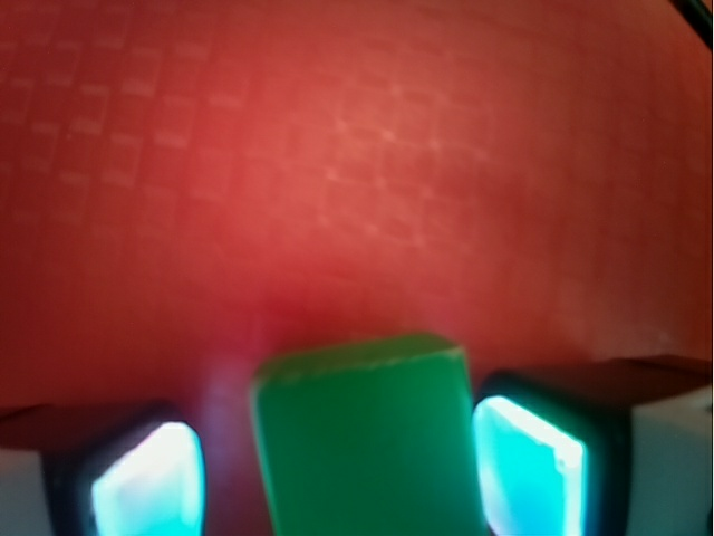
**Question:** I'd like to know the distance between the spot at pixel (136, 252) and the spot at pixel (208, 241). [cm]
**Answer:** 1.3 centimeters

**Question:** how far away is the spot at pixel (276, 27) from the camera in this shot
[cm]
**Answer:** 6.6 centimeters

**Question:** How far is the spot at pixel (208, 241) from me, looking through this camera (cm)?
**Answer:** 6.6 centimeters

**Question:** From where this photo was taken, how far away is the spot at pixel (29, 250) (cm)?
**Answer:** 6.4 centimeters

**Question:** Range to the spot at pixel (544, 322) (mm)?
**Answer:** 68 millimeters

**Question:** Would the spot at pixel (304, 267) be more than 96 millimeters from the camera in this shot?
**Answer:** nope

